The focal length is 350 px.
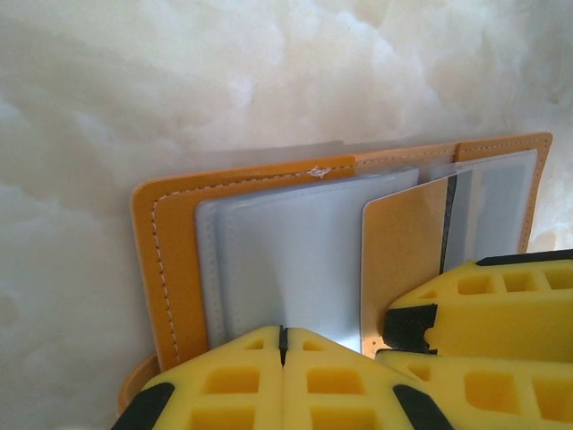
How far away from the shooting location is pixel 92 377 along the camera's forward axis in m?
0.079

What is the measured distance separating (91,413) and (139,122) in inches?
2.66

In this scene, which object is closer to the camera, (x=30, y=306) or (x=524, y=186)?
(x=30, y=306)

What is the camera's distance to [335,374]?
7.2cm

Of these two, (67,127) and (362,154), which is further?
(362,154)

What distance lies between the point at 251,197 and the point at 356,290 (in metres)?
0.047

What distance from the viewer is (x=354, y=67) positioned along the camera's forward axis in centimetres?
9.5

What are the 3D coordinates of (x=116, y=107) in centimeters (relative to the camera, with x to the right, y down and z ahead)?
(-3.2, -2.2, 6.9)

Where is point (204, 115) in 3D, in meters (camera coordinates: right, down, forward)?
(-0.017, -0.023, 0.078)

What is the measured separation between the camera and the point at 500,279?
10.8 cm

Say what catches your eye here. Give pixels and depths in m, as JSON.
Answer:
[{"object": "tan credit card", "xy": [402, 260], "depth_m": 0.115}]

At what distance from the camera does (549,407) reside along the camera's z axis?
0.070 meters

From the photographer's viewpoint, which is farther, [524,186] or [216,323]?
[524,186]

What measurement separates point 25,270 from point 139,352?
1.23 inches

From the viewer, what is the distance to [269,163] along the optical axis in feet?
0.292

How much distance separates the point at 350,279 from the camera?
0.346ft

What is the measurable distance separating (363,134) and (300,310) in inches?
2.10

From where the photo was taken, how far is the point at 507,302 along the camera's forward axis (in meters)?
0.098
